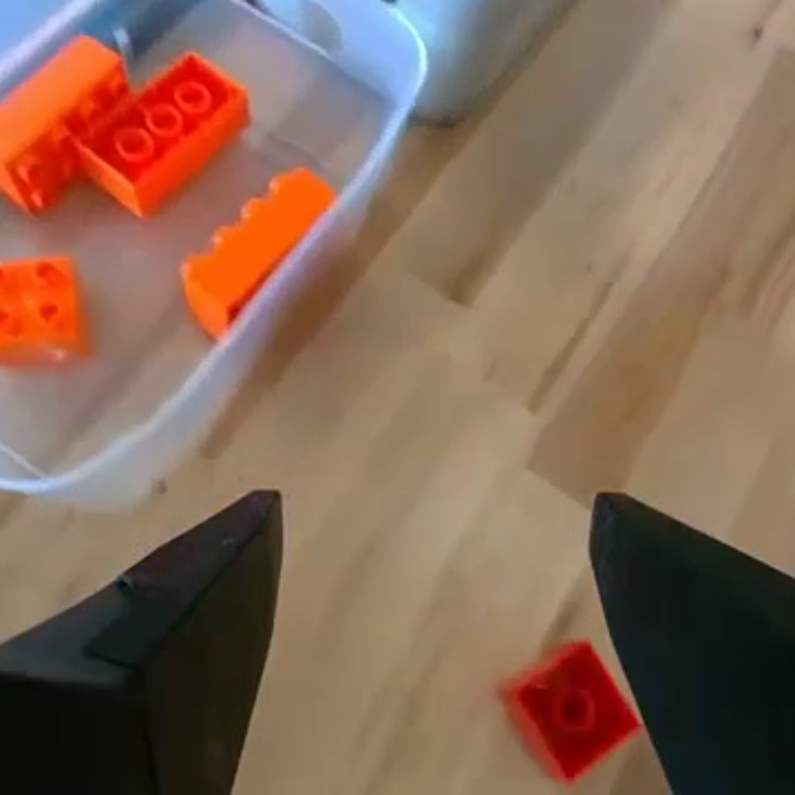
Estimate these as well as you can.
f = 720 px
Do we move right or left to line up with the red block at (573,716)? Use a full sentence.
Relative to the gripper, the red block at (573,716) is on the right.
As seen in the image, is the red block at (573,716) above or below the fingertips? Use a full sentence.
The red block at (573,716) appears below the fingertips in the image.
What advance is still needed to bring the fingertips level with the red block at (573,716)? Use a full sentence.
The approach depth from the fingertips to the red block at (573,716) is about 3.5 in.
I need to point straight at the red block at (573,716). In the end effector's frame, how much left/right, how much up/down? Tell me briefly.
You'd move 2.0 in to the right and 4.7 in down.
